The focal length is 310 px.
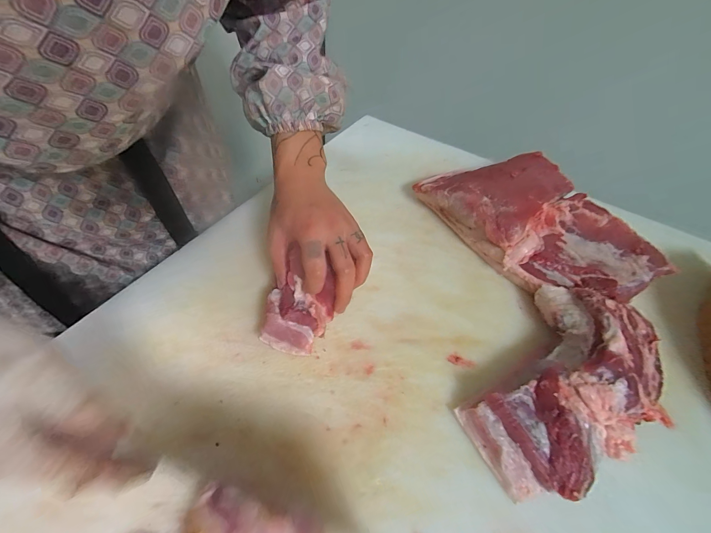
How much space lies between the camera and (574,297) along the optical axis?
36.5cm

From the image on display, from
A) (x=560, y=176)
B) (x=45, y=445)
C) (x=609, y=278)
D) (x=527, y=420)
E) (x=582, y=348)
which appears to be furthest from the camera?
(x=560, y=176)

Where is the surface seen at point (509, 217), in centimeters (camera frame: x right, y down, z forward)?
(20.2, -6.4, 40.9)

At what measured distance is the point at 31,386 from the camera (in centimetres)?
17.9

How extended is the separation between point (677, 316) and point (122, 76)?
0.657 m

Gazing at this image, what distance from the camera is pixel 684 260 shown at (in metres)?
0.517

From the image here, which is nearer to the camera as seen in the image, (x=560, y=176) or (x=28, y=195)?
(x=28, y=195)

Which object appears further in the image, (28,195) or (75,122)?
(28,195)

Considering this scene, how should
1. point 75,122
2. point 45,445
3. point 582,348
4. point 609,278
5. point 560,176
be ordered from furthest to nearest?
point 560,176 → point 609,278 → point 582,348 → point 75,122 → point 45,445

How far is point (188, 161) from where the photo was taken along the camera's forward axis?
0.413 metres

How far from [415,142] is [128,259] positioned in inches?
22.14

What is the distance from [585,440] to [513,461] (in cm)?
6.6

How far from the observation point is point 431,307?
39.9 cm

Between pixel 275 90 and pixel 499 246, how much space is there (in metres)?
0.325

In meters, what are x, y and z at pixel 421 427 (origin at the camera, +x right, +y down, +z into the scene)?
(0.065, 0.159, 0.307)

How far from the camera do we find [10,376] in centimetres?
17.6

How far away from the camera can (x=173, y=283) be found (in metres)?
0.407

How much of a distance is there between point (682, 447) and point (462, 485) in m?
0.232

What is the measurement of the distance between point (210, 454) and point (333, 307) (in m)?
0.176

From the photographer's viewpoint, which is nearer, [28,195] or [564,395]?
[564,395]

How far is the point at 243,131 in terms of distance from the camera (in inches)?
40.25

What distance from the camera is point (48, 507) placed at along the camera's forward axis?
0.809ft

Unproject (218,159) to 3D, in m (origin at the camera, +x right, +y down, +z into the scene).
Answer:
(-0.214, -0.167, 0.488)
